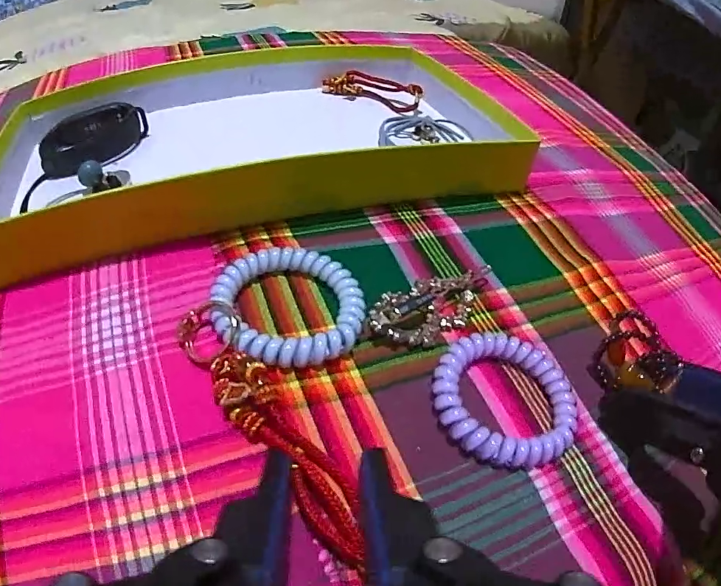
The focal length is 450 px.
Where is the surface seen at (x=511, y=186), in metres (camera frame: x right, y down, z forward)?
(0.083, -0.060, 0.237)

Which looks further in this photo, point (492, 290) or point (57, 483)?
point (492, 290)

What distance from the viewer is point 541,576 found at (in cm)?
10.6

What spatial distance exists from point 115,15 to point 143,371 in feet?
3.497

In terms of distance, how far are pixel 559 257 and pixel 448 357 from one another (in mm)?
100

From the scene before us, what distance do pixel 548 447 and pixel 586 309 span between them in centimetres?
8.3

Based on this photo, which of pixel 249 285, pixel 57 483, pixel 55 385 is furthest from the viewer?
pixel 249 285

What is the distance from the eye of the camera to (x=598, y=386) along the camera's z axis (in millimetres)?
159

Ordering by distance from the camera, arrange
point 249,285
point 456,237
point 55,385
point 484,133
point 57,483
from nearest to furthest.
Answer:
point 57,483, point 55,385, point 249,285, point 456,237, point 484,133

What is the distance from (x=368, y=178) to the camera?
195 millimetres

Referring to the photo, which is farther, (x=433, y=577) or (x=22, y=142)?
(x=22, y=142)

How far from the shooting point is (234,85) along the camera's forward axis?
279 millimetres

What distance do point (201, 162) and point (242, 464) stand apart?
0.538 feet

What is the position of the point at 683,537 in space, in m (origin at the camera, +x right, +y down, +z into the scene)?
(0.119, 0.082, 0.114)

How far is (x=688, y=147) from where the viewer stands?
1.050 m

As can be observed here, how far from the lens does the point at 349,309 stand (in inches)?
6.16

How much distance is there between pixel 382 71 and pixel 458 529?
1.005 ft

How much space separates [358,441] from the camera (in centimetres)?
13.1

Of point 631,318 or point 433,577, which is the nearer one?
point 433,577

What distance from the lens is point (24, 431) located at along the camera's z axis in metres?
0.113

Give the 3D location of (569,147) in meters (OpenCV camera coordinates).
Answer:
(0.158, -0.113, 0.305)

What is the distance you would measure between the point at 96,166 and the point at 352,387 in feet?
0.535

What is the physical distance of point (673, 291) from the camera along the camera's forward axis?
210mm
